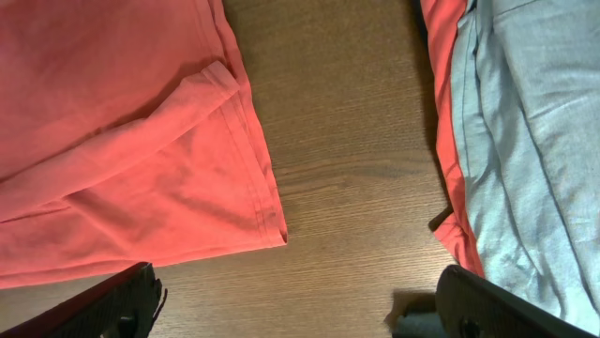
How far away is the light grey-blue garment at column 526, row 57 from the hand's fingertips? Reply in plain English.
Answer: The light grey-blue garment sits 20.6 centimeters from the gripper's fingertips.
